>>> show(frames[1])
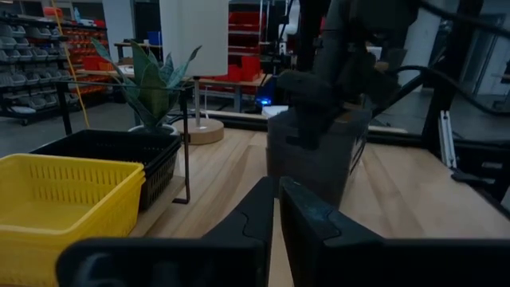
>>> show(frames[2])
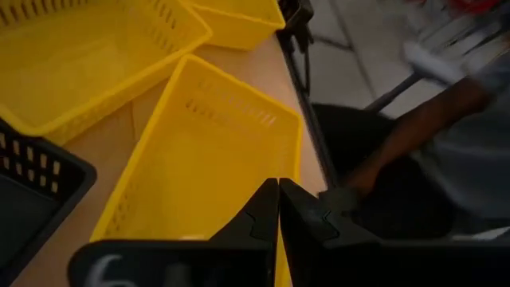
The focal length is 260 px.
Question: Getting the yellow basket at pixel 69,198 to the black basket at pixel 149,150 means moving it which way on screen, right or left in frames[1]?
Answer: right

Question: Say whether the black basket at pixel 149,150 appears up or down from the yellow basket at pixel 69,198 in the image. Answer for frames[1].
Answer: up

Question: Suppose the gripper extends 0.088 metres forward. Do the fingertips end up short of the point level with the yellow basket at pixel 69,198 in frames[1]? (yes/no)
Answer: Yes

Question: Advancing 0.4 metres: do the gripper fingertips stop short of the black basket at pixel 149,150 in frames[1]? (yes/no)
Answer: No

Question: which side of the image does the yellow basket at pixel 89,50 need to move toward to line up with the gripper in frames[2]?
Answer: right

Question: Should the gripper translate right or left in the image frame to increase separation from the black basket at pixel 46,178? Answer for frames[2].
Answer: right

